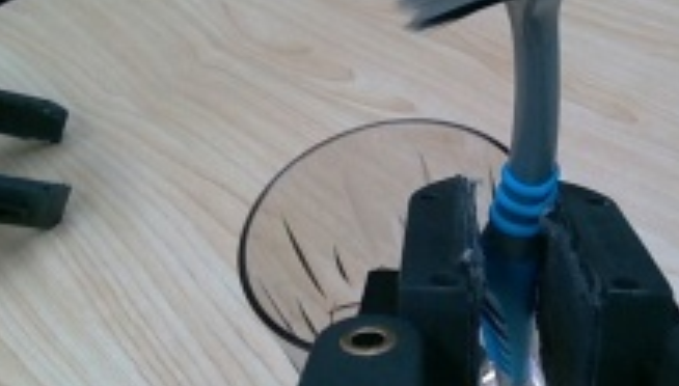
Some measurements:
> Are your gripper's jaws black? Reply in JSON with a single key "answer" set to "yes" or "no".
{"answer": "yes"}
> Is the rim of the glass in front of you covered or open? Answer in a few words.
Open, with no lid
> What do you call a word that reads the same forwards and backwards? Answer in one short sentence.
A word that reads the same both ways is called a palindrome.
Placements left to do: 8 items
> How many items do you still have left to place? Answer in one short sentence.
I still have 8 items left to place.
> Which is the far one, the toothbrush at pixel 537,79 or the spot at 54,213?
spot at 54,213
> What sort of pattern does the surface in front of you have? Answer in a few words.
Pale wood grain
